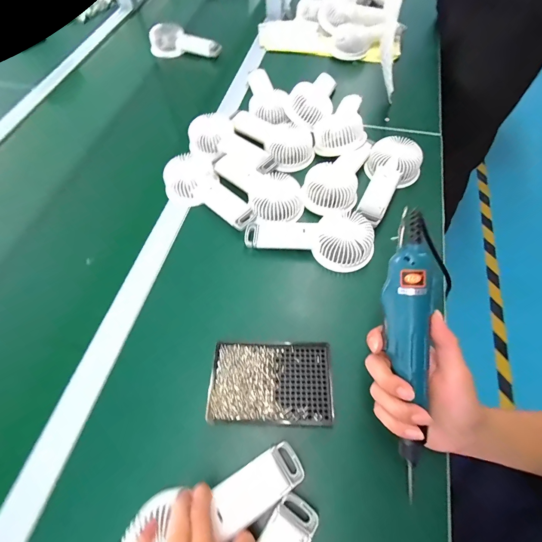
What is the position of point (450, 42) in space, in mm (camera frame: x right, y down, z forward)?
(413, -525, 700)

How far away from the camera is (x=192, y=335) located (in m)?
0.50

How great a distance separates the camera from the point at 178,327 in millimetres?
489

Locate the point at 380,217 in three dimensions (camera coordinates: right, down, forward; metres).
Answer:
(0.162, -0.079, 0.451)

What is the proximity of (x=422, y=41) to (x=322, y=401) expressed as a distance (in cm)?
82.2

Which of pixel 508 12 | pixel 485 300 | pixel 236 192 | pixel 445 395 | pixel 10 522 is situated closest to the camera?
pixel 445 395

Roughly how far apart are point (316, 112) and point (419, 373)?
1.506ft

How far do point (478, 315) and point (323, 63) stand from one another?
993 millimetres

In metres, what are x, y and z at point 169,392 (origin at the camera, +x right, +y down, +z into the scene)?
(-0.144, 0.172, 0.431)

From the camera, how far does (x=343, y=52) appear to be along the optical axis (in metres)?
0.68

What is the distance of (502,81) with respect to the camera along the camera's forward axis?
703mm

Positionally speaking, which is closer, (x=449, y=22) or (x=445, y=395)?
(x=445, y=395)

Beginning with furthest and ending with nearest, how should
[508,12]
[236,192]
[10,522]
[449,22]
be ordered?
[449,22] → [508,12] → [236,192] → [10,522]

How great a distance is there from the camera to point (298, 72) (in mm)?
720

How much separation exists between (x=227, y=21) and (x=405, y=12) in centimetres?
126.4

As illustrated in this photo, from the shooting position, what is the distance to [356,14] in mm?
709

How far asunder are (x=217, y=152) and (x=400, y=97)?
1.278 feet

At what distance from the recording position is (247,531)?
0.28m

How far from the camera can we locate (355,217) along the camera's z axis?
1.417ft

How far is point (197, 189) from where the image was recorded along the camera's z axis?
1.594 ft

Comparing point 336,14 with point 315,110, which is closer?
point 315,110

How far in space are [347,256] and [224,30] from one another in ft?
5.70
